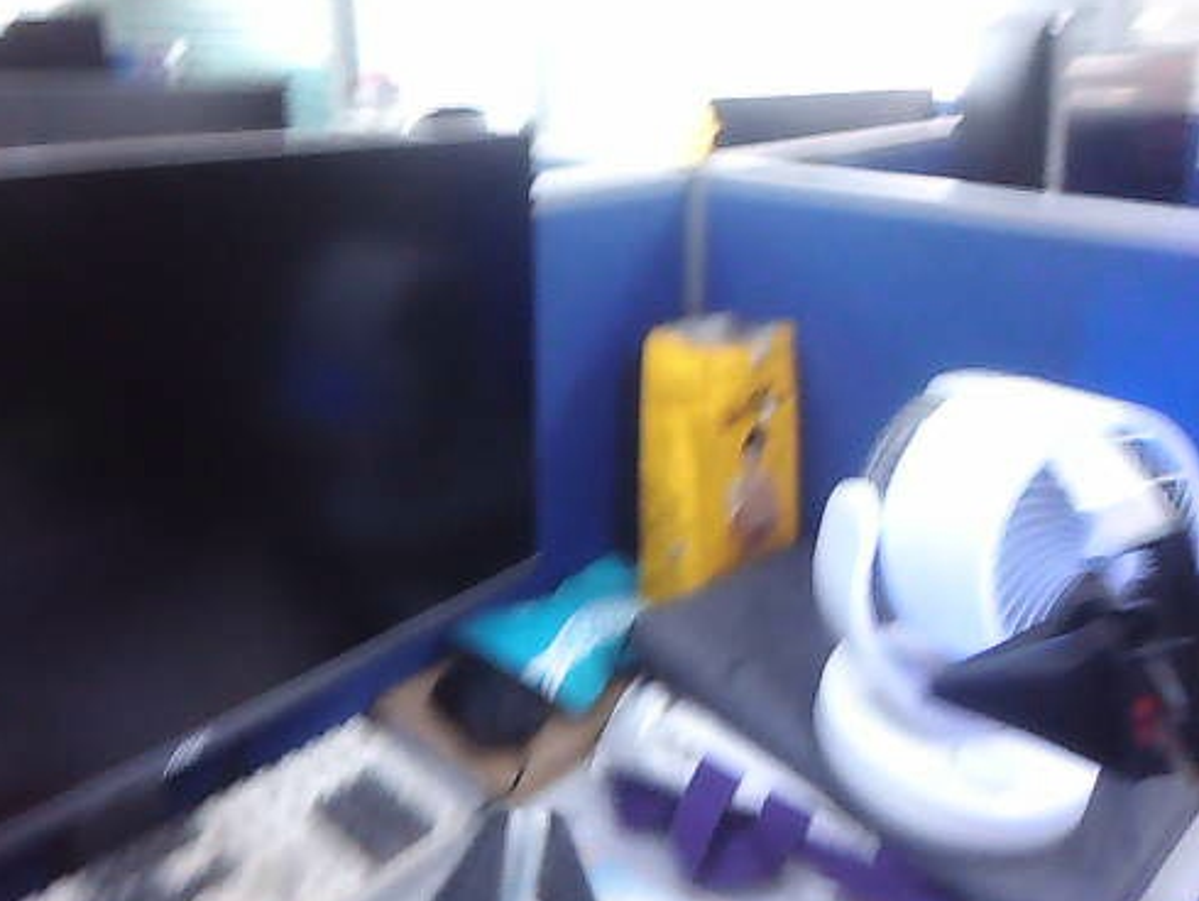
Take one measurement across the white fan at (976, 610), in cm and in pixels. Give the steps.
Physical size ≈ 33.0 cm
Endpoints: (880, 820), (1079, 389)
Size in pixels = √((1079 − 880)² + (820 − 389)²) = 475 px
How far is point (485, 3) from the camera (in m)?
2.982
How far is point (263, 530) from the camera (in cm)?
67.7
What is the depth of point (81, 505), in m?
0.584
